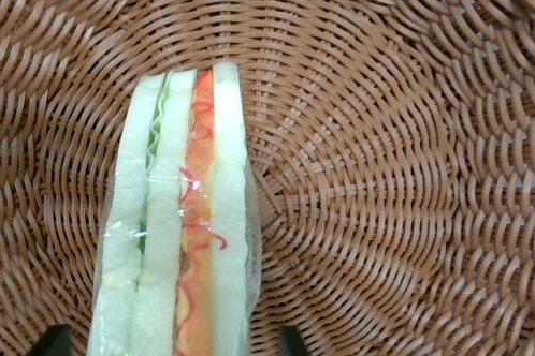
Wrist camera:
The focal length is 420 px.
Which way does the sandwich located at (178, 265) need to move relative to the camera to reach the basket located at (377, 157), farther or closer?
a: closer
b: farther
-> b
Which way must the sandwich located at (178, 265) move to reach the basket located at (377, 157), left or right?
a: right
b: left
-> a
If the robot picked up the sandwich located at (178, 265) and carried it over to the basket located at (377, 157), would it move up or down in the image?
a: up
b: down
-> a
